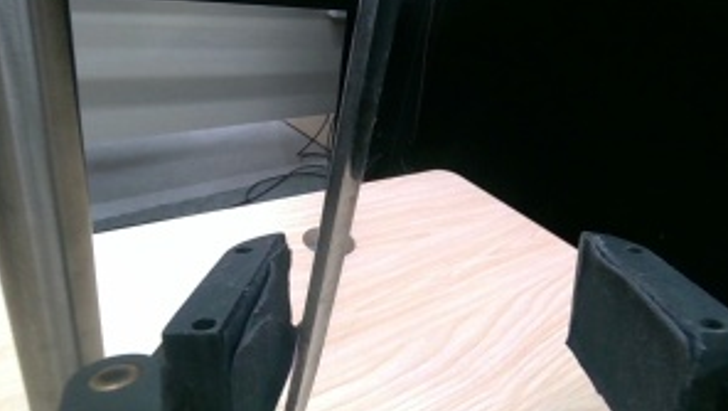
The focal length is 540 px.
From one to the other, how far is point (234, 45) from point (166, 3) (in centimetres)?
22.0

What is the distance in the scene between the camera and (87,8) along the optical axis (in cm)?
126.9

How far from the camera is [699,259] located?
3.398 ft

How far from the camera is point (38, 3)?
9.1 centimetres

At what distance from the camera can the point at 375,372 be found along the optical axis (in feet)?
1.202

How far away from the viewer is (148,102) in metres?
1.467

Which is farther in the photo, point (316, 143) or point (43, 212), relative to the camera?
point (316, 143)

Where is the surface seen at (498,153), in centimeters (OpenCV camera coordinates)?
(34.2, -13.0, 136.0)

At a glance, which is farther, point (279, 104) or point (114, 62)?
point (279, 104)

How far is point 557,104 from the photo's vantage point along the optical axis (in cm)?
121.5

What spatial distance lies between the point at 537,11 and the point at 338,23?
0.712m

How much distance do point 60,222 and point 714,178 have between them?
114.8cm

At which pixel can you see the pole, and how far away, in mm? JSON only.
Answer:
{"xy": [18, 166], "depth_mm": 101}

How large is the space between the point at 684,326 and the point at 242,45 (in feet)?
5.281

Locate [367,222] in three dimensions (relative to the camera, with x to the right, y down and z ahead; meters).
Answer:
(0.004, 0.018, 0.541)

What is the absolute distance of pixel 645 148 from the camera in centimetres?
108.3

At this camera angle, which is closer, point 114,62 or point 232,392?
point 232,392

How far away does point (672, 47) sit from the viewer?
1.013m
